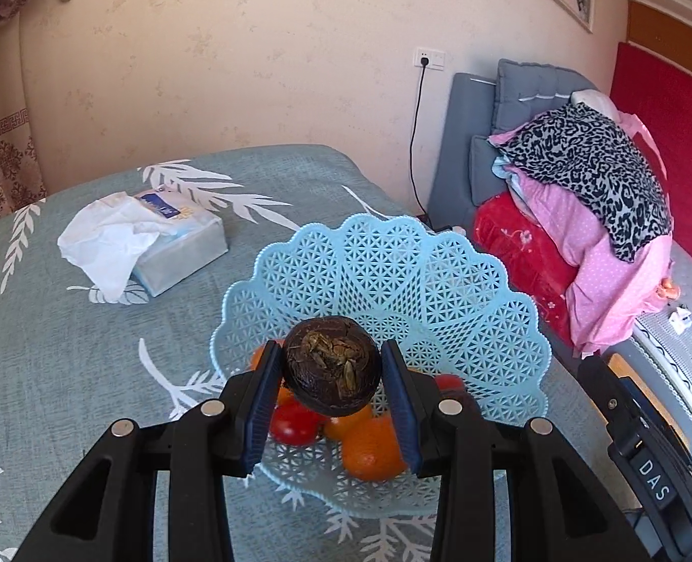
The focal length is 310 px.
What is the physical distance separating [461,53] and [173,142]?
4.238 feet

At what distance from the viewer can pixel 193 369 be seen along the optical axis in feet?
0.66

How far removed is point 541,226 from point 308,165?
1.10m

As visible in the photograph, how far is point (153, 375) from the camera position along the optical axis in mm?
193

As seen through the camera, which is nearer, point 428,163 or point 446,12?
point 446,12

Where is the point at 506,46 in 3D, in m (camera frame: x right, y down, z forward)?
(0.880, -1.228, 1.145)

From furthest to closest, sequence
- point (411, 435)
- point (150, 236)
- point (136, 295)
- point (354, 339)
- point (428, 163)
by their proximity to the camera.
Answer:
point (428, 163) > point (136, 295) > point (150, 236) > point (354, 339) > point (411, 435)

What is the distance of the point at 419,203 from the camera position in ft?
5.24

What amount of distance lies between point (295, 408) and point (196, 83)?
101.9 cm

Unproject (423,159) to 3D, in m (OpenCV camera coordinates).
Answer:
(0.383, -0.591, 1.413)

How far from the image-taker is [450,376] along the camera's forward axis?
195mm

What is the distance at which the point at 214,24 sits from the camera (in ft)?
2.14

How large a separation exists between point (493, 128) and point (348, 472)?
156.2 centimetres

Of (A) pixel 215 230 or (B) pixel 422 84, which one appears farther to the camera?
(B) pixel 422 84

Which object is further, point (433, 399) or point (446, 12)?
point (446, 12)

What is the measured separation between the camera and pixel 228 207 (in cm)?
34.9

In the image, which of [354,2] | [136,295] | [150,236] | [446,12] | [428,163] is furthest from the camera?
[428,163]

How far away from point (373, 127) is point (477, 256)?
1130mm

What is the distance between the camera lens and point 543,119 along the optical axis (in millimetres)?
1108

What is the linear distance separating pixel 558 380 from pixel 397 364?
0.21 m

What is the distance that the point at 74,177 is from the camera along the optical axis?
710 millimetres

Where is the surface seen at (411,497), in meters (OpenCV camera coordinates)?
(0.034, 0.108, 0.126)

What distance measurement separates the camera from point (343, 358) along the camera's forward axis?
109 millimetres
